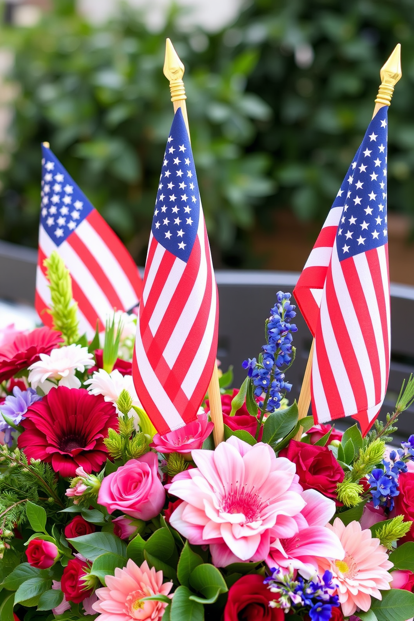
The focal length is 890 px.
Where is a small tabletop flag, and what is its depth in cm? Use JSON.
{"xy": [351, 292], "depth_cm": 67.9}
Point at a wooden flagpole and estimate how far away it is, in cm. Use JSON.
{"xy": [179, 100], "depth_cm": 67.4}
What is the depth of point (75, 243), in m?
0.920
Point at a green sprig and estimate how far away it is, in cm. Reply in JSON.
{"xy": [62, 299], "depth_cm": 80.8}
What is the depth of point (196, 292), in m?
0.681
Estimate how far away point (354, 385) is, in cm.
68.2
